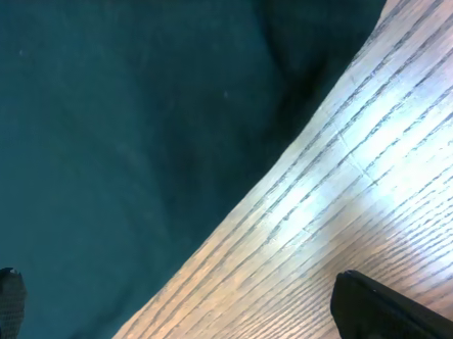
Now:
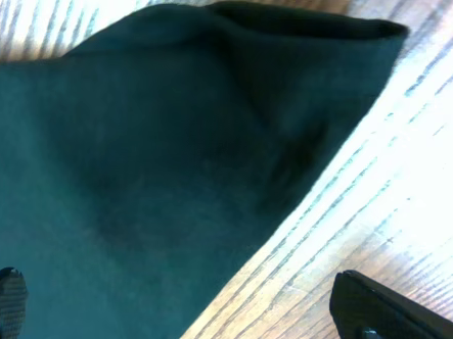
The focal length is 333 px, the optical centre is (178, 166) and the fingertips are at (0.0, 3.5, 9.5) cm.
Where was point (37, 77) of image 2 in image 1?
[102, 2]
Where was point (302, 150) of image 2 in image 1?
[305, 82]
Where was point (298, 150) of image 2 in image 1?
[302, 82]
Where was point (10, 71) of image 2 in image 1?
out of view
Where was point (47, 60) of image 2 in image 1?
out of view
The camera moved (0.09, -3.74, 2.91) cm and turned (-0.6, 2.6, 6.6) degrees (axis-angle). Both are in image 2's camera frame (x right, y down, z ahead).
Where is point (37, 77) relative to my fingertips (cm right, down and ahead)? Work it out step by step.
Same point in image 1: (102, 2)
Lens distortion: small
Corrected for the turn = (102, 2) rotated by (0.6, -2.6, -6.6) degrees = (67, 6)
Disparity in y = 6 - 77 = -71 px
Pixels from centre = 6 - 166 = -160 px
Depth = (focal length * move down - pixels from centre * move ahead) / disparity = (333 * (-3.74) - (-160) * 2.91) / (-71) = (-1245.42 - (-465.6)) / (-71) = -779.82 / (-71) = 11.0 cm
Right of the camera = (x - centre x) * depth / focal length = (37 - 178) * 11.0 / 333 = -4.7 cm
Down from the camera = (y - centre y) * depth / focal length = (77 - 166) * 11.0 / 333 = -2.9 cm
From the fingertips = (right, down, depth) - fingertips = (-4.7, -2.9, 11.0) - (0.0, 3.5, 9.5) = (-4.7, -6.4, 1.5) cm
Between the fingers? no
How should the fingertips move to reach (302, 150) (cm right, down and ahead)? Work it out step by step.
Same point in image 1: (305, 82)
Lens distortion: small
Corrected for the turn = (305, 82) rotated by (0.6, -2.6, -6.6) degrees = (278, 67)
Disparity in y = 67 - 150 = -83 px
Pixels from centre = 67 - 166 = -99 px
Depth = (focal length * move down - pixels from centre * move ahead) / disparity = (333 * (-3.74) - (-99) * 2.91) / (-83) = (-1245.42 - (-288.09)) / (-83) = -957.33 / (-83) = 11.5 cm
Right of the camera = (x - centre x) * depth / focal length = (302 - 178) * 11.5 / 333 = 4.3 cm
Down from the camera = (y - centre y) * depth / focal length = (150 - 166) * 11.5 / 333 = -0.6 cm
From the fingertips = (right, down, depth) - fingertips = (4.3, -0.6, 11.5) - (0.0, 3.5, 9.5) = (4.3, -4.1, 2.0) cm
Between the fingers? no
